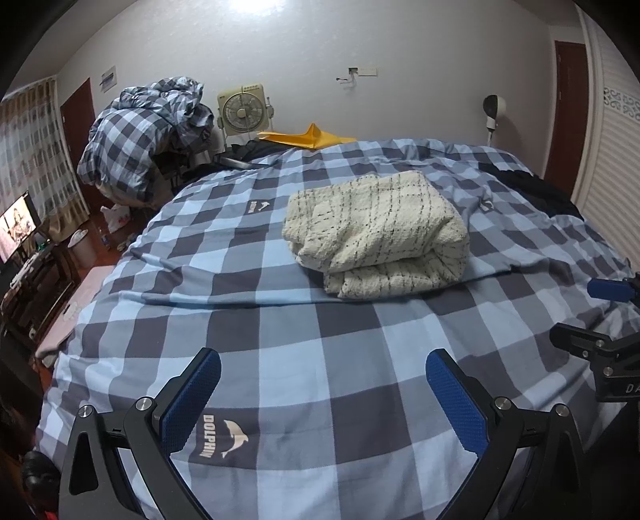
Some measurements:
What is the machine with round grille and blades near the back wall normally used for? Blowing air to cool people
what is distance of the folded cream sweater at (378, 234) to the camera 0.294m.
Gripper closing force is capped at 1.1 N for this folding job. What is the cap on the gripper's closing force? 1.1 N
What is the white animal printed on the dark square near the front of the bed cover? It is a dolphin.
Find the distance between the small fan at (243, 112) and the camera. 1.446m.
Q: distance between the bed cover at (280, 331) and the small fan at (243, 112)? 1.803m.
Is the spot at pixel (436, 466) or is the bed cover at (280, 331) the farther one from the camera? The bed cover at (280, 331).
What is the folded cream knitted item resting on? It is resting on the checkered bed cover.
